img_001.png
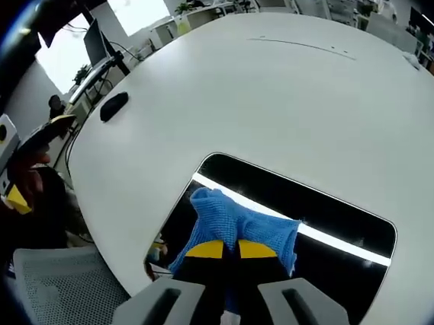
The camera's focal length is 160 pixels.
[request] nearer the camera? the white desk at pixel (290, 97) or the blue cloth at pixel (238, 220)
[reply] blue cloth
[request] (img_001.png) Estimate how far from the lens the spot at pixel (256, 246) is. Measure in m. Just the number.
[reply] 0.089
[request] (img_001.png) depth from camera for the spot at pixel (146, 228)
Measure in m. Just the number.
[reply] 0.162
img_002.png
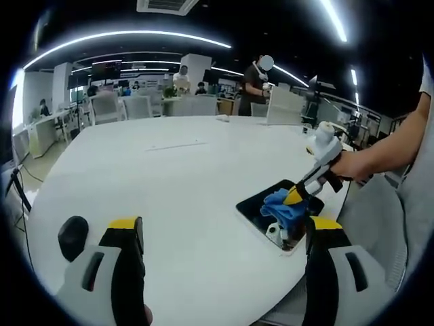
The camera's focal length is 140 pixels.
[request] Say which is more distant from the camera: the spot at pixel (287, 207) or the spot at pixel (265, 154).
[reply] spot at pixel (265, 154)
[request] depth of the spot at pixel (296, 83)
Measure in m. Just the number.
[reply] 4.676
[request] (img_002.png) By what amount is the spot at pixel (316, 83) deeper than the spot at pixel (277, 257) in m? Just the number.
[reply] 1.521
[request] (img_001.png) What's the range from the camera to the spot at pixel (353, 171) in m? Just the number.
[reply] 0.123
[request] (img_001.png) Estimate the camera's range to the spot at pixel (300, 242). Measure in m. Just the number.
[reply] 0.109
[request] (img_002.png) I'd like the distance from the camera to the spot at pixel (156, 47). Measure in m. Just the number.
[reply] 3.313
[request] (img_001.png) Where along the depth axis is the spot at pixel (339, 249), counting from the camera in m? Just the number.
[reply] 0.092
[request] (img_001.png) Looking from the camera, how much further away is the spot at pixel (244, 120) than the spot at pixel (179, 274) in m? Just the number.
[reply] 0.133
